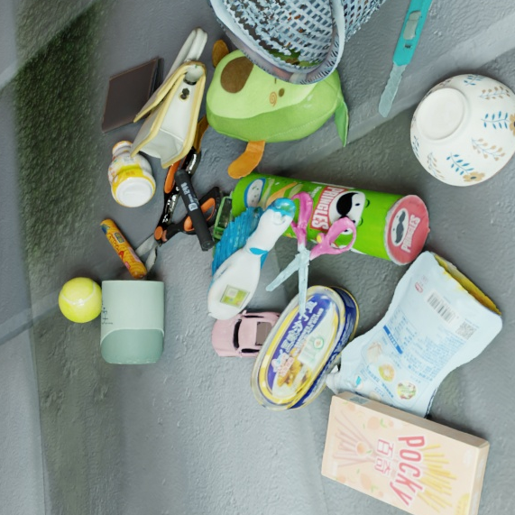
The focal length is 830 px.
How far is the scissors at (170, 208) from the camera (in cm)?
113.2
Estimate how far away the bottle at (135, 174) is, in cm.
118.4
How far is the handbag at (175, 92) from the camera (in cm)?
110.4
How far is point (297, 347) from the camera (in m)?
0.864
